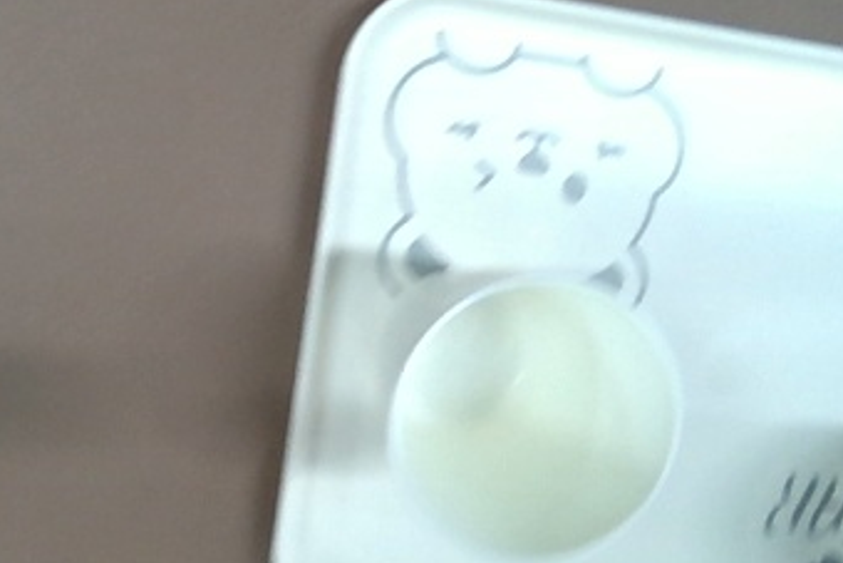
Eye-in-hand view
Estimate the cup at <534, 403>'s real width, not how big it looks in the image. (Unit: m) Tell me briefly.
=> For the cup at <534, 403>, the width is 0.091 m.
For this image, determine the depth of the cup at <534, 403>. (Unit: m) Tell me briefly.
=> Measured from the camera, the cup at <534, 403> is 0.327 m away.
